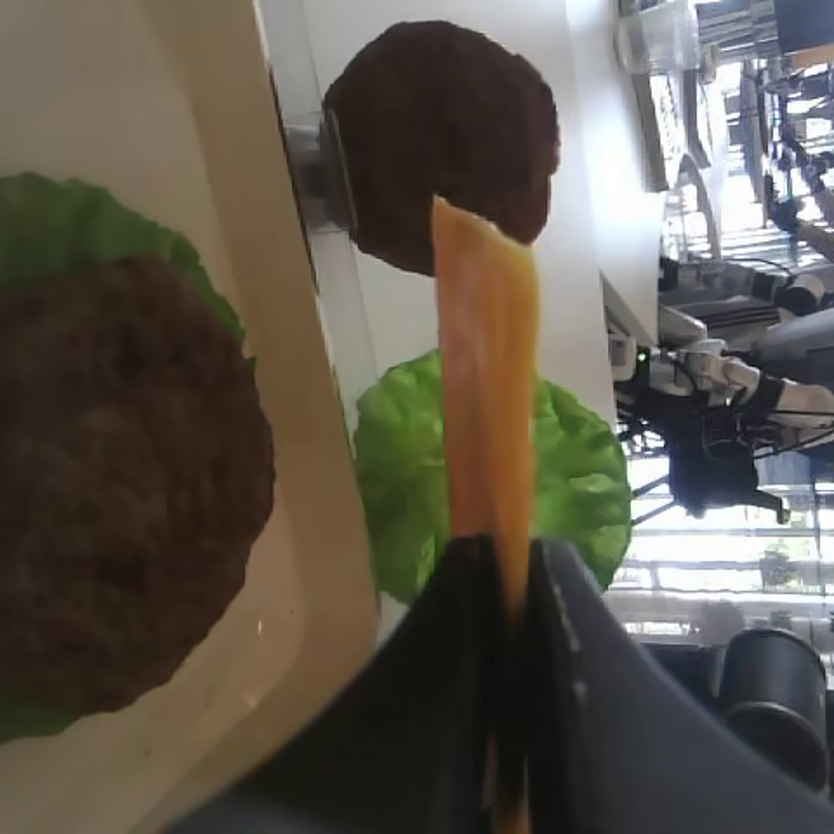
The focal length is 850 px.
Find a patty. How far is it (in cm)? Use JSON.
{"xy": [108, 442], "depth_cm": 17.0}
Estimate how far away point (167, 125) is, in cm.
24.5
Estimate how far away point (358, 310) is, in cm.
34.2
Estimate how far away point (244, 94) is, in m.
0.258
